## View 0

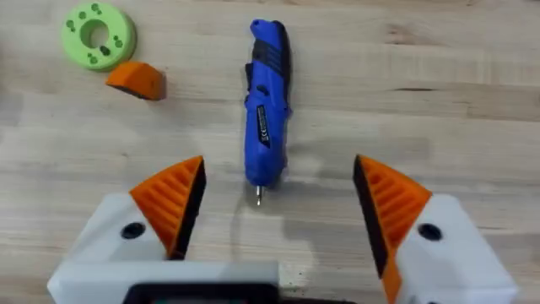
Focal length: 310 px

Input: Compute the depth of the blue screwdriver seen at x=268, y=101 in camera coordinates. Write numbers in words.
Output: Three hundred sixty-four millimetres
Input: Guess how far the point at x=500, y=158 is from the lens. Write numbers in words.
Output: Three hundred ninety-two millimetres
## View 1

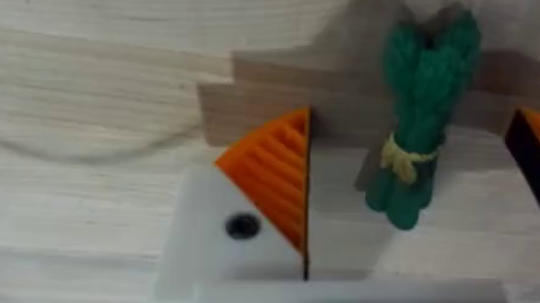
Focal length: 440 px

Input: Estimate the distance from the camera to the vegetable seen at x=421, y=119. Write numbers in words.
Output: One hundred sixty-nine millimetres
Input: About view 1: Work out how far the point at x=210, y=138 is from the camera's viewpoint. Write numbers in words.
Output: One hundred eighty-nine millimetres
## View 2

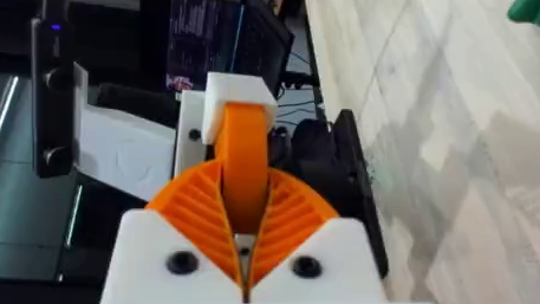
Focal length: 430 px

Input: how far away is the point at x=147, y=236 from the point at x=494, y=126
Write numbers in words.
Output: Two hundred forty-one millimetres
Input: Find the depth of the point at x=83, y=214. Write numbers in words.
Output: Two thousand nine hundred nine millimetres
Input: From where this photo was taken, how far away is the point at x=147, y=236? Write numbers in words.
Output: One hundred twenty-eight millimetres
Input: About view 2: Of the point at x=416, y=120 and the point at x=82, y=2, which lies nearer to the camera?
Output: The point at x=416, y=120
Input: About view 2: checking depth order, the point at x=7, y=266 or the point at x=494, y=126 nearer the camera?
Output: The point at x=494, y=126
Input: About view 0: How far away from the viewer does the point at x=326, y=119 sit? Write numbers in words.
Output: Four hundred two millimetres
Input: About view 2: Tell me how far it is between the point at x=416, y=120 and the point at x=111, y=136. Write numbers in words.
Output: Two hundred forty-nine millimetres
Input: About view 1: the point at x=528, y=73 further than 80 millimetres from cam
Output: Yes
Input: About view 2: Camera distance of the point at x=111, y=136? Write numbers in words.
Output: Three hundred fourteen millimetres
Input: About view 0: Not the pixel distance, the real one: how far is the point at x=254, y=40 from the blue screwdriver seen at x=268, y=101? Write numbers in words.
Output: One hundred millimetres
